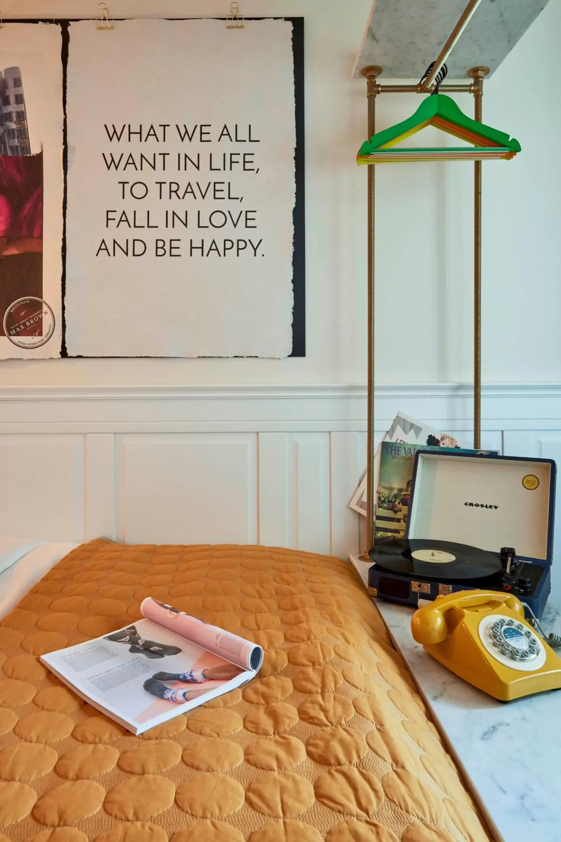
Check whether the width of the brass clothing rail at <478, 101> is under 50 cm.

Yes.

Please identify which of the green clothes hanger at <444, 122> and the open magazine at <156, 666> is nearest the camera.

That would be the open magazine.

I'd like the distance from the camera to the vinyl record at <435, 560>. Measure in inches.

That's 67.6 in.

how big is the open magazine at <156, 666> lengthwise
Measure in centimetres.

36.8 cm or so.

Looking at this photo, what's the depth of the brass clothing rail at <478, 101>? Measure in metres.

About 2.040 m from the camera.

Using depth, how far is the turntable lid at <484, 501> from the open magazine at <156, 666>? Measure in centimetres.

approx 92.1 cm

